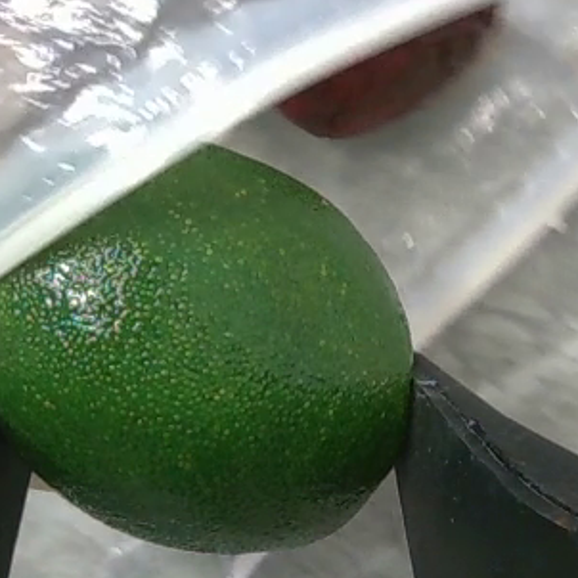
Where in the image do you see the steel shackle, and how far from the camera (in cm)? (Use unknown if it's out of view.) unknown
